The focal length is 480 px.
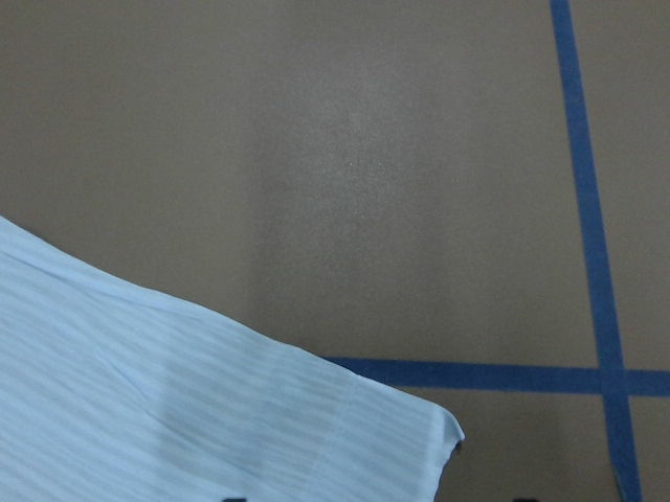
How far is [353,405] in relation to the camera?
0.180 m

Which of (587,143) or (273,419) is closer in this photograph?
(273,419)

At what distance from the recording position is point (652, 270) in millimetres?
203

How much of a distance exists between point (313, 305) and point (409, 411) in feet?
0.182

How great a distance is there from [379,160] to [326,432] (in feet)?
0.391

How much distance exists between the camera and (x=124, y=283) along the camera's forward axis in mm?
198

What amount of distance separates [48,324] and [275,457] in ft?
0.340

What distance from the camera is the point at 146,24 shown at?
0.249m

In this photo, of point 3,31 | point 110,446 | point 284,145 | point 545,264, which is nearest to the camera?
point 110,446

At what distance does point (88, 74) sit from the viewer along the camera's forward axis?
0.784ft

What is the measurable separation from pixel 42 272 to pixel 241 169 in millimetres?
93

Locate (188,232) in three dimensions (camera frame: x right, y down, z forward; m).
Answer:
(-0.064, -0.007, 0.210)

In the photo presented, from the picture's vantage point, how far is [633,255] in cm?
20.6

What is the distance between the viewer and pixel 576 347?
0.193 meters

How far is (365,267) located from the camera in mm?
205

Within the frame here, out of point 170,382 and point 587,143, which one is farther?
point 587,143

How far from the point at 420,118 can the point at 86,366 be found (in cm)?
17.8

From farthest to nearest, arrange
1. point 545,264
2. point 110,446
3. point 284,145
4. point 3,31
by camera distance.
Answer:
point 3,31
point 284,145
point 545,264
point 110,446

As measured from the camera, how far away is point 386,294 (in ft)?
0.658

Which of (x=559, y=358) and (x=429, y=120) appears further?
(x=429, y=120)

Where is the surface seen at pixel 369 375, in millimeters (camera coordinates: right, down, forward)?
(13, 49, 189)

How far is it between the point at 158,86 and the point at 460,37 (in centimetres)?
15.2

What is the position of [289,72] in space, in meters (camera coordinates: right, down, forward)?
(-0.023, -0.087, 0.239)
